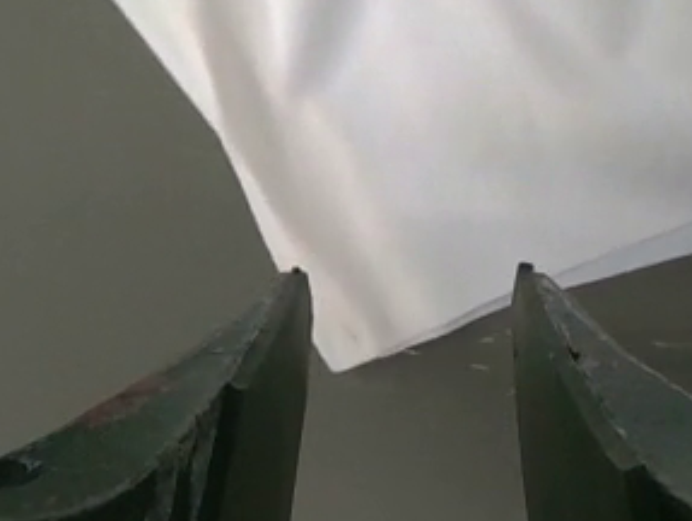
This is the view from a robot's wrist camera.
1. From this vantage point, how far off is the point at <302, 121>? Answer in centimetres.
Depth: 19.4 cm.
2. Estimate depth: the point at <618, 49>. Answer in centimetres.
The camera is 17.0 cm from the point at <618, 49>.
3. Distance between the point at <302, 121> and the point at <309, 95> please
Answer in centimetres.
Looks like 0.6 cm.
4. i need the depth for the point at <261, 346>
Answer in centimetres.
About 11.2 cm from the camera.
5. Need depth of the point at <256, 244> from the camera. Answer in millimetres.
Roughly 208 mm.
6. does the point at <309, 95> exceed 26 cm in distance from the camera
no
